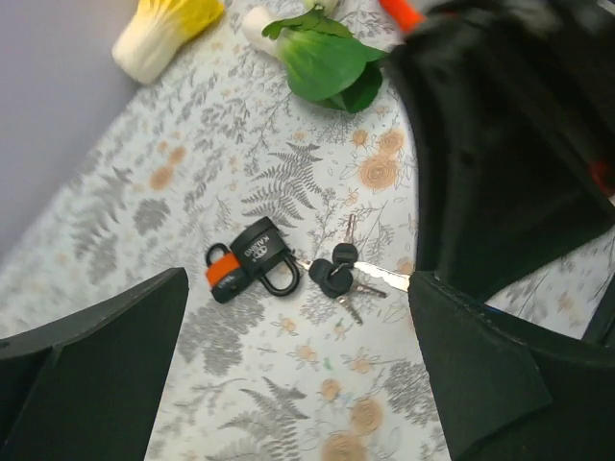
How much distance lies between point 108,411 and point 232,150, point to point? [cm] 46.0 cm.
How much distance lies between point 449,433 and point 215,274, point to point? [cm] 34.4 cm.
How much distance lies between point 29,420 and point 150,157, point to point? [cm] 55.9 cm.
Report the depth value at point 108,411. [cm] 9.0 cm.
